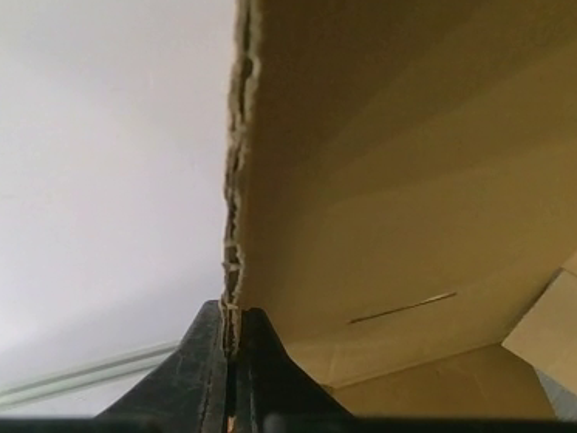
1. Which is nearer to the camera, would you say: the surface at (511, 215) or the surface at (416, 107)? Tell me briefly.
the surface at (416, 107)
2. Who's closer to the camera, the surface at (302, 311) or the surface at (204, 166)? Tell me briefly.
The surface at (302, 311), I think.
3. Straight-line distance, the surface at (416, 107) to the surface at (200, 265)? Tell me briefly.
Straight line: 731 mm.
4. Distance of the surface at (169, 336) from the lens? Answer in a sentence.
I'd estimate 978 mm.
5. Is the surface at (178, 248) nearer than 410 mm to the camera or not?
No.
6. distance from camera to the surface at (200, 265)? Tell me briefly.
Close to 877 mm.
